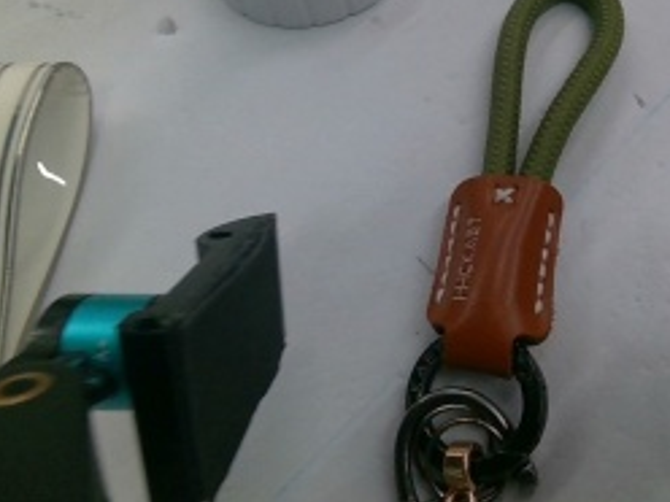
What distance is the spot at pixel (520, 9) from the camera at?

It's about 13.8 cm away.

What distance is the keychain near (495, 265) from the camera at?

It's about 11.0 cm away.

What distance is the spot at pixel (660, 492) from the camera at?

It's about 10.2 cm away.

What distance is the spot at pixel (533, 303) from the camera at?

It's about 10.7 cm away.

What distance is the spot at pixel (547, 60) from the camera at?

It's about 13.9 cm away.

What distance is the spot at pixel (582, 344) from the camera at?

It's about 11.4 cm away.

